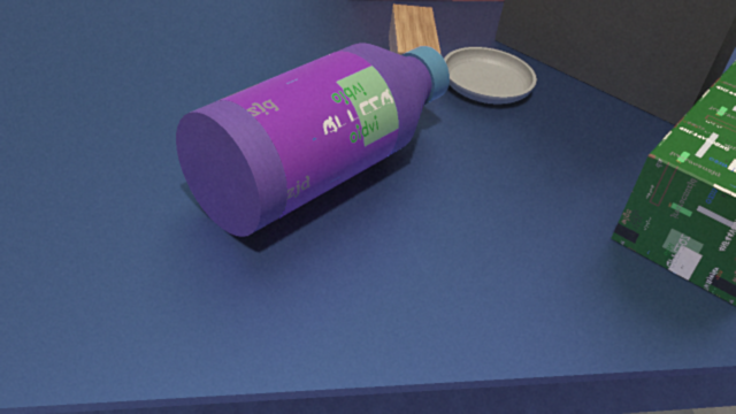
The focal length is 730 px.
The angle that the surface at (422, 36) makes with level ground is 0 deg.
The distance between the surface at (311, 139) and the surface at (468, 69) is 7 inches.
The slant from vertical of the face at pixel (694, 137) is 90 deg.
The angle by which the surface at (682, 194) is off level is 90 deg.
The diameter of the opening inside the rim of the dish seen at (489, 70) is 2 inches.
